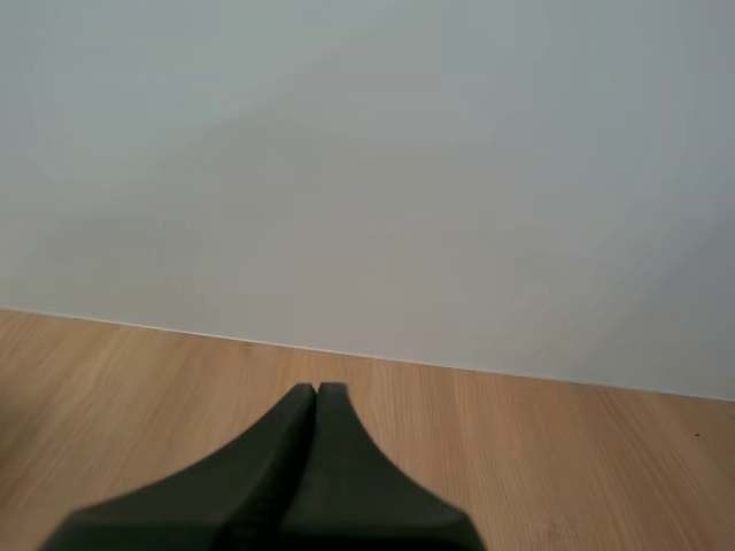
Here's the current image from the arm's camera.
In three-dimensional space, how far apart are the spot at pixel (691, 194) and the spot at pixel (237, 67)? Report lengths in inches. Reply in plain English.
About 14.6 inches apart.
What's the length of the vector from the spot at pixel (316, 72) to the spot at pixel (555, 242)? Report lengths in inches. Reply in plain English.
I get 9.5 inches.
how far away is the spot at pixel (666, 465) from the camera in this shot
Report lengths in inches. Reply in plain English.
I'd estimate 15.4 inches.
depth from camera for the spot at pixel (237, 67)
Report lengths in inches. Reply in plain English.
12.7 inches or so.
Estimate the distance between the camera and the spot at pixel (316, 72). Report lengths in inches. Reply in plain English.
I'd estimate 12.7 inches.
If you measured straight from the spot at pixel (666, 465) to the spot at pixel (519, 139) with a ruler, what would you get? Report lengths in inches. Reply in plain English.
The distance is about 12.4 inches.
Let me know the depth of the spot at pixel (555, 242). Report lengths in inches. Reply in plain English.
The depth is 15.2 inches.
